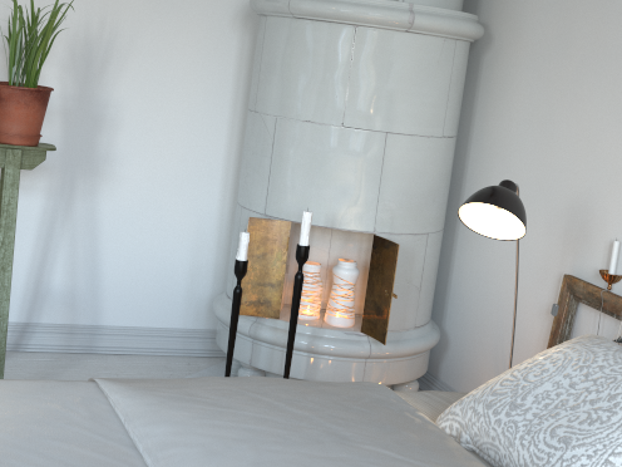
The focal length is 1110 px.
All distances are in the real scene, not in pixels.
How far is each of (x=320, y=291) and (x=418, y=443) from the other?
1.86 metres

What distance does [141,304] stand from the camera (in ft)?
13.4

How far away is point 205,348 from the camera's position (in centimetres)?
414

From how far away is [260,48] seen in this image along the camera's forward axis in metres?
3.59

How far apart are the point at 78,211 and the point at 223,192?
1.75 feet

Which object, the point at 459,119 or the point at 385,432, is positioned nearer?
the point at 385,432

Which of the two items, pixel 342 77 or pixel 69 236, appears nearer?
pixel 342 77

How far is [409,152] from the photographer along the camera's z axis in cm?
345

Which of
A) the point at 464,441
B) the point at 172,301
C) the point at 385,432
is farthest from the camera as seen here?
the point at 172,301

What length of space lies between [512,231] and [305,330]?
1.12 metres

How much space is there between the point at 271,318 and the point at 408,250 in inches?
19.0

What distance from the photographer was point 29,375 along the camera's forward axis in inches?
144

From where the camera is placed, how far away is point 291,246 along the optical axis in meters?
3.69

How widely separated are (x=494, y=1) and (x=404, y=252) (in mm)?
925

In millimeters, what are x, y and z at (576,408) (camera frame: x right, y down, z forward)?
(412, 271, 1752)

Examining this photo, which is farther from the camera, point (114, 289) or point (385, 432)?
point (114, 289)

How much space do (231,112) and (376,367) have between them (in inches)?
43.8

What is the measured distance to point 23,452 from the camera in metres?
1.61

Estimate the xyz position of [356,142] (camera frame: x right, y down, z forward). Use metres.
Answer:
(0.14, -0.28, 3.40)

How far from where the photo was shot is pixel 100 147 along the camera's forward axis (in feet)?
12.8

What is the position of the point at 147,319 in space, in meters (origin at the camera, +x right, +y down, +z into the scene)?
(-0.60, 0.31, 4.09)

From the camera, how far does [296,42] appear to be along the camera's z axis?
11.2 ft

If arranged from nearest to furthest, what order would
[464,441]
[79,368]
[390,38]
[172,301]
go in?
[464,441] < [390,38] < [79,368] < [172,301]
